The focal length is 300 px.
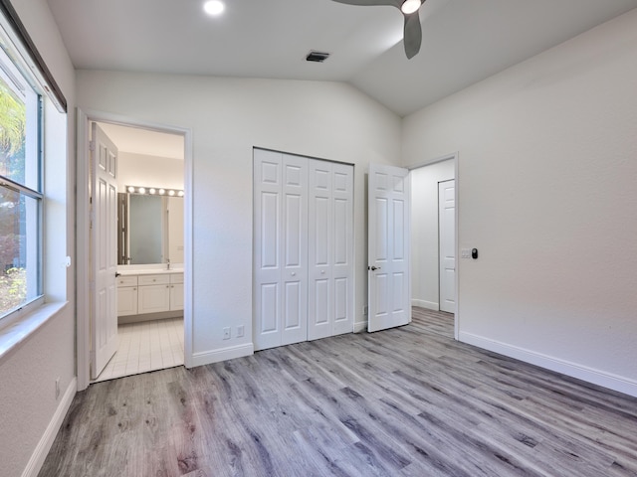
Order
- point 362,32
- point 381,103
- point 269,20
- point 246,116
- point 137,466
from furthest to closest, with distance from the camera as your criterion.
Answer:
point 381,103
point 246,116
point 362,32
point 269,20
point 137,466

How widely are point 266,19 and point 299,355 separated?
121 inches

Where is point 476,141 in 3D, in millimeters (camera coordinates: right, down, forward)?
(1847, -1136, 3496)

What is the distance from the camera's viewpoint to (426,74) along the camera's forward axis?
352 centimetres

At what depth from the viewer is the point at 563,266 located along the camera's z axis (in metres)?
2.78

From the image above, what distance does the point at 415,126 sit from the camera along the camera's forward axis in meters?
4.30

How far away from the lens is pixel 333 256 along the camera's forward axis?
3832mm

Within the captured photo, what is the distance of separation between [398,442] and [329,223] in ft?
8.10

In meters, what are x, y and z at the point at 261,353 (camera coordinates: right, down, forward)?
(-0.62, 1.25, 3.24)

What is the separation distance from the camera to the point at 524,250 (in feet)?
10.1

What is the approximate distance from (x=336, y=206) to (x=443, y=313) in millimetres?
2747

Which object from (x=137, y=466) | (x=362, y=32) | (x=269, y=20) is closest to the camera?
(x=137, y=466)

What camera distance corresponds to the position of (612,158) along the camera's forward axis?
2498 millimetres

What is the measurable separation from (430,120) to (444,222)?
5.97ft

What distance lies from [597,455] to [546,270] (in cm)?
162

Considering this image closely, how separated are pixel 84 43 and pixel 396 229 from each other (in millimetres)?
3720

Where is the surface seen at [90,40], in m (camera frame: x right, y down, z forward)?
(-1.66, -1.45, 2.17)

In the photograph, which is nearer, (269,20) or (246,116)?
(269,20)

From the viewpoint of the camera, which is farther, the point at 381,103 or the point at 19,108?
the point at 381,103

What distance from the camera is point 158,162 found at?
4.93 m

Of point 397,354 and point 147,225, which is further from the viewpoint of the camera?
point 147,225

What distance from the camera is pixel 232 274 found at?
3.10 metres

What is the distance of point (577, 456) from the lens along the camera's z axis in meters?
1.72
